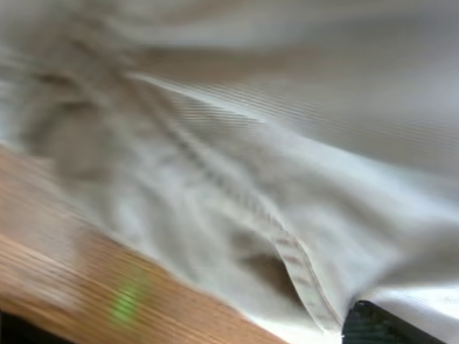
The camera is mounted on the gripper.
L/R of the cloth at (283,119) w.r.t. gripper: Right
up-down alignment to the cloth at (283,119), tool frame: 0.05 meters up
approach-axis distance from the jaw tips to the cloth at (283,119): 0.01 meters
